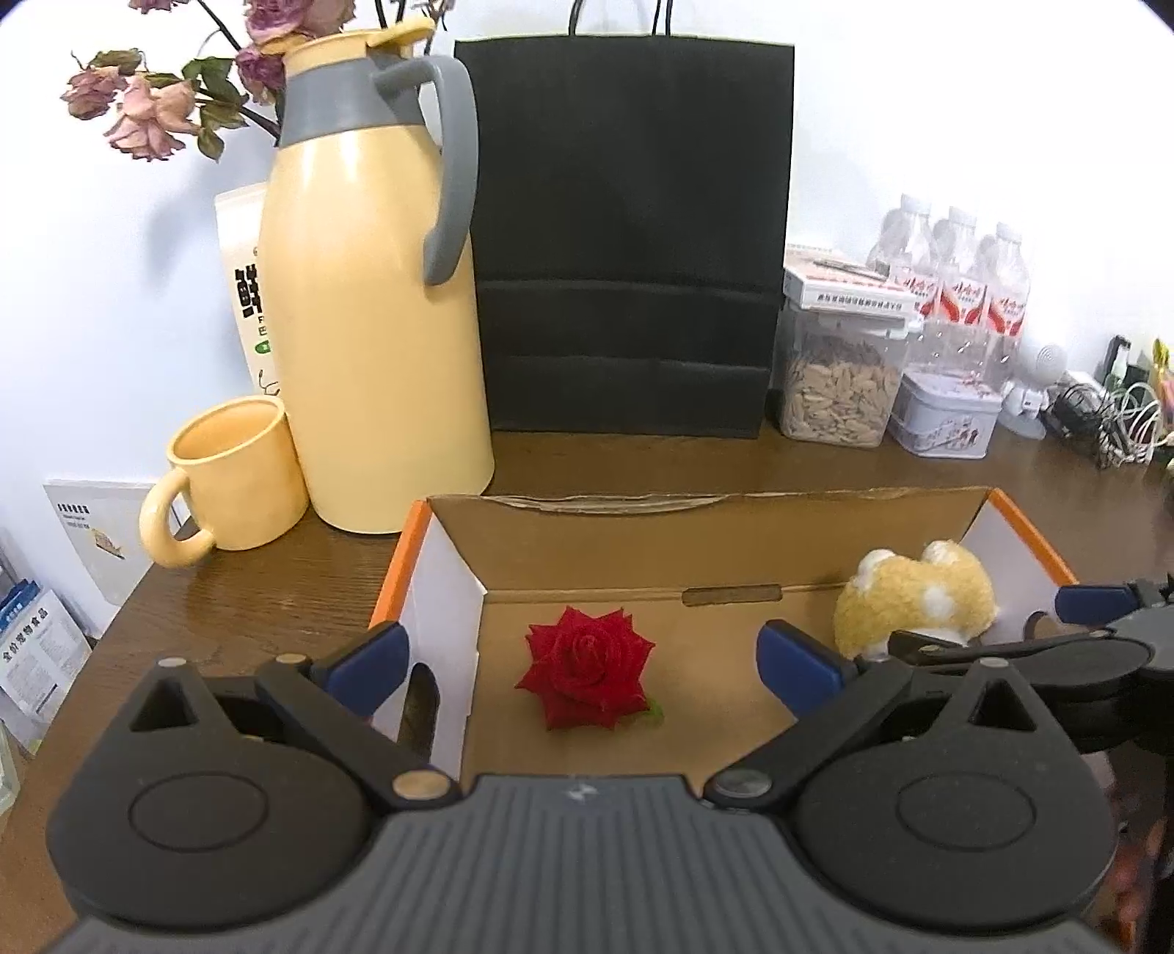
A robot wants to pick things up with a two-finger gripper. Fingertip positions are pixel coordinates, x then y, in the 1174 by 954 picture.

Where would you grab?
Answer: [[542, 752], [640, 622]]

